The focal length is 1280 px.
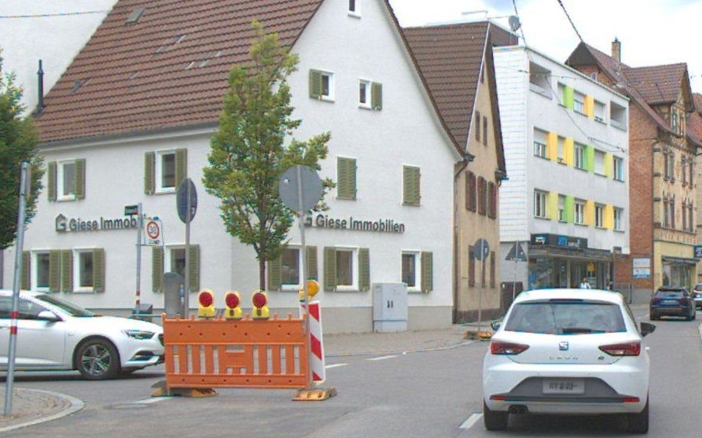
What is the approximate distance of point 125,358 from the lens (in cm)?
2121

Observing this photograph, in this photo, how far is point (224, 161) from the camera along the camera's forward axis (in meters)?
31.7

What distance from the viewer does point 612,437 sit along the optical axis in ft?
40.8

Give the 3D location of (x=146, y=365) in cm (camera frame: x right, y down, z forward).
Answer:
(-332, 229, 2135)

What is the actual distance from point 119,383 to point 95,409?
13.7 feet

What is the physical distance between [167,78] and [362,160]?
20.0 feet

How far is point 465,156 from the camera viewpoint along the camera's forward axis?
4628 centimetres

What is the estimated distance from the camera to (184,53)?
39.2 metres

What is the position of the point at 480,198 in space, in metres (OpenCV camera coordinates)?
(5.04, -0.75, 49.70)

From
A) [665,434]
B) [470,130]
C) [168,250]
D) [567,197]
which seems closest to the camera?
[665,434]

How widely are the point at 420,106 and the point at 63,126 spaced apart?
1073cm

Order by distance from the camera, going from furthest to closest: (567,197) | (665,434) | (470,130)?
(567,197) > (470,130) > (665,434)

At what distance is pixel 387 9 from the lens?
38759 millimetres

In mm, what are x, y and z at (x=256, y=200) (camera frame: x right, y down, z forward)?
(-2281, -421, 31644)

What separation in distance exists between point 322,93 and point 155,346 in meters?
16.3

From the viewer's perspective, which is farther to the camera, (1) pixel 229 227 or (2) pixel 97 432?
(1) pixel 229 227

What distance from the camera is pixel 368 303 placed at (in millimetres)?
37894

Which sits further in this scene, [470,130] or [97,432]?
[470,130]

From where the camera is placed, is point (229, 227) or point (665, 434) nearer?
point (665, 434)

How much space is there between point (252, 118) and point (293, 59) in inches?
66.2

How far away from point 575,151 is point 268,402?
56455mm

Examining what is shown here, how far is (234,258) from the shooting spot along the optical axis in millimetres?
34024

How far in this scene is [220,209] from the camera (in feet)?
113
